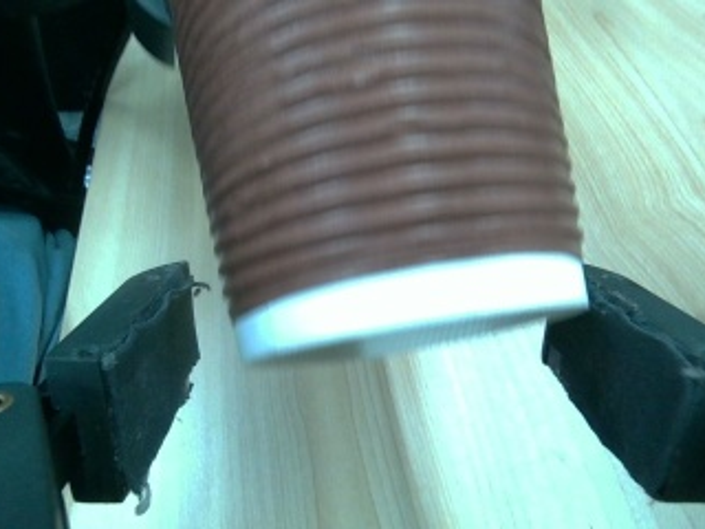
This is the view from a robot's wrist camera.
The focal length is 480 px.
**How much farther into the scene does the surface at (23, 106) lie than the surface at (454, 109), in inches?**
11.0 in.

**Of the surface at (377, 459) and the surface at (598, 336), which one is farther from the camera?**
The surface at (377, 459).

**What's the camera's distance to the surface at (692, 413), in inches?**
2.5 in.

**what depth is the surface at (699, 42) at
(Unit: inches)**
11.7 in.

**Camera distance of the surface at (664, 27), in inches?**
12.2 in.

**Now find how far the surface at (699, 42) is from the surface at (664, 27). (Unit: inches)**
1.0 in.

